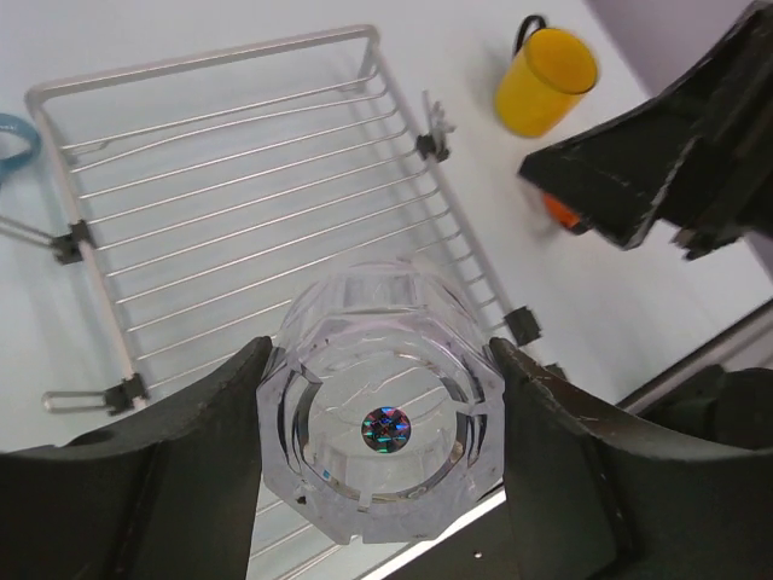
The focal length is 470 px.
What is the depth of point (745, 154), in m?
0.198
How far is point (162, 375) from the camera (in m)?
0.393
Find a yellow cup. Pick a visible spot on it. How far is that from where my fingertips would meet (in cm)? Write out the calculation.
Where the fingertips would meet: at (384, 349), depth ≈ 14.9 cm
Yellow cup: at (553, 91), depth ≈ 48.8 cm
Forward = object depth − fingertip depth = 48.8 − 14.9 = 33.9 cm
Right of the fingertips ≈ 17.2 cm
Down from the fingertips ≈ -22.8 cm
Total distance = √(forward² + right² + down²) = √(33.9² + 17.2² + (-22.8)²) = 44.3 cm
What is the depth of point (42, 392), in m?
0.367
